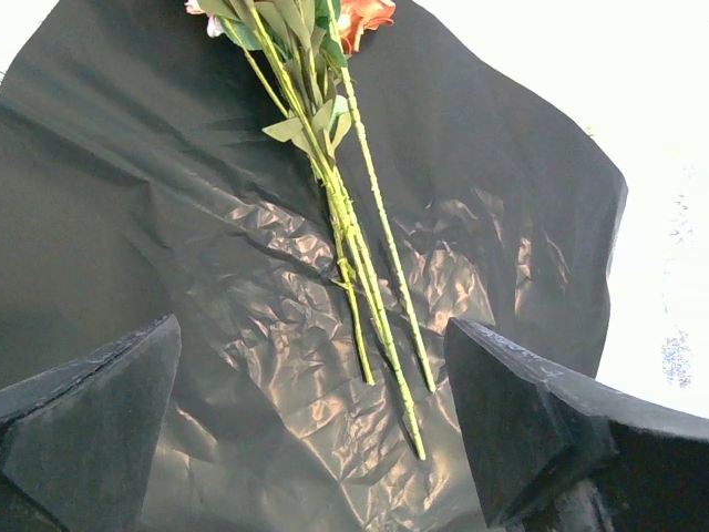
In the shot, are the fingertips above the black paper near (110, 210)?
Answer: no
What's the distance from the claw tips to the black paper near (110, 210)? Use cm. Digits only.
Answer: 19.8
